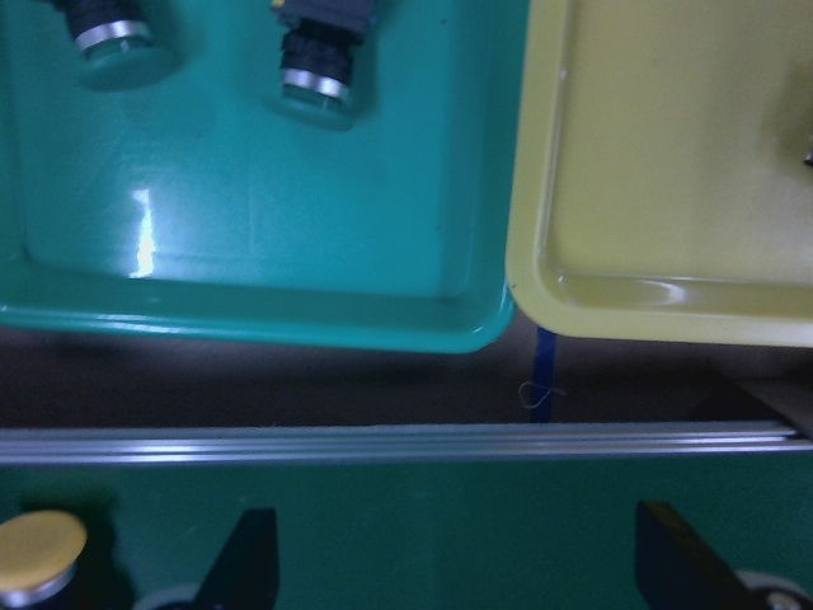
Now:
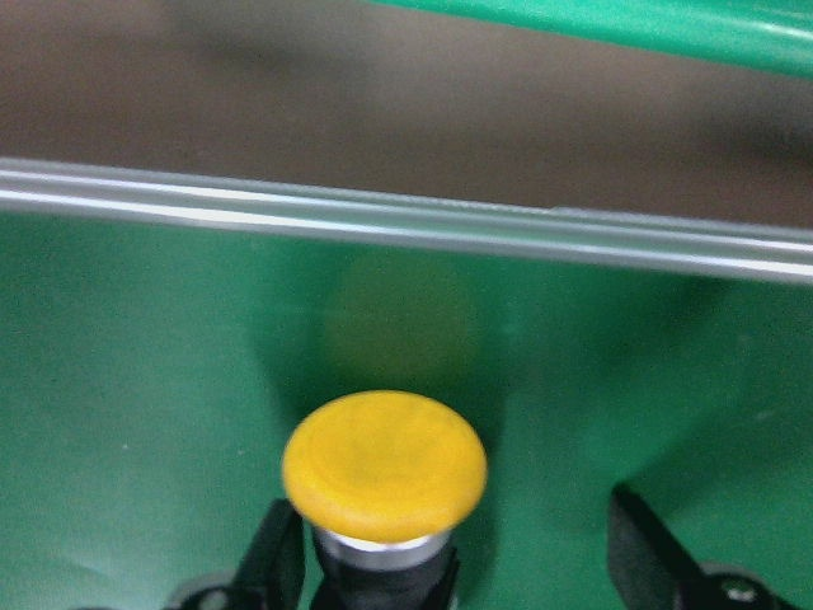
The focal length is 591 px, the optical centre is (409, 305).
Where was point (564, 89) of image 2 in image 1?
[258, 352]
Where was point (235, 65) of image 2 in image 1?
[73, 356]
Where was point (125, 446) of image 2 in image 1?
out of view
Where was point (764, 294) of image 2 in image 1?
[307, 470]
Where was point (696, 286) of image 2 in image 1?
[275, 470]
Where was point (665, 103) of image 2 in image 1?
[314, 354]
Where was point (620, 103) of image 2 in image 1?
[290, 356]
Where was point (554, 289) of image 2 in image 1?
[207, 479]
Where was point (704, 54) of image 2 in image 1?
[300, 343]
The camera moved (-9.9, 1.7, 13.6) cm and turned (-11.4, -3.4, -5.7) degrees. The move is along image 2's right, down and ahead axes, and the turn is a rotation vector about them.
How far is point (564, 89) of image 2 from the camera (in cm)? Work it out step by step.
In image 1: (258, 352)
Lens distortion: small
Without the rotation = (258, 352) rotated by (11.4, 3.4, 5.7) degrees = (296, 221)
Parallax in x = 296 − 564 = -268 px
Pixels from centre = 296 − 409 = -113 px
Depth = (focal length × move right − pixels from centre × move ahead) ÷ parallax = (591 × (-9.9) − (-113) × 13.6) ÷ (-268) = (-5850.9 − (-1536.8)) ÷ (-268) = -4314.1 ÷ (-268) = 16.1 cm
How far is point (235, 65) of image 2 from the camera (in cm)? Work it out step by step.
In image 1: (73, 356)
Lens distortion: small
Without the rotation = (73, 356) rotated by (11.4, 3.4, 5.7) degrees = (118, 207)
Parallax in y = 207 − 65 = 142 px
Pixels from centre = 207 − 305 = -98 px
Depth = (focal length × move down − pixels from centre × move ahead) ÷ parallax = (591 × 1.7 − (-98) × 13.6) ÷ 142 = (1004.7 − (-1332.8)) ÷ 142 = 2337.5 ÷ 142 = 16.5 cm
